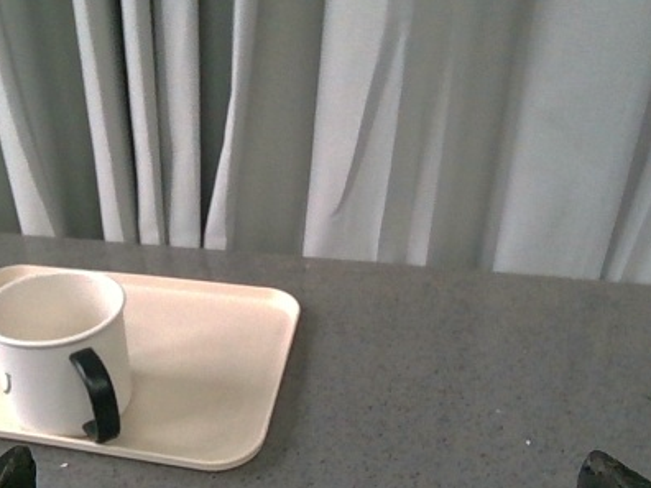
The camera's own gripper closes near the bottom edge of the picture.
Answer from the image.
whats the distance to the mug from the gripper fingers I'd put it at 16.3 inches.
